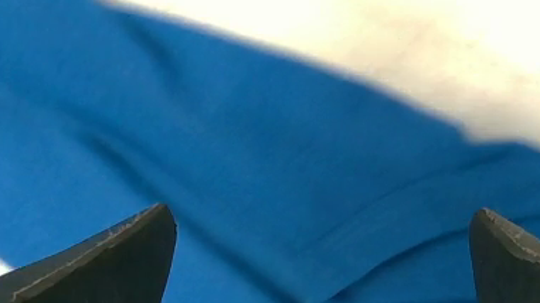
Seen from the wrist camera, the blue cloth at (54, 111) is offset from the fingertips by 14.9 cm left.
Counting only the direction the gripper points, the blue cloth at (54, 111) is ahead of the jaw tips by 12.5 cm.
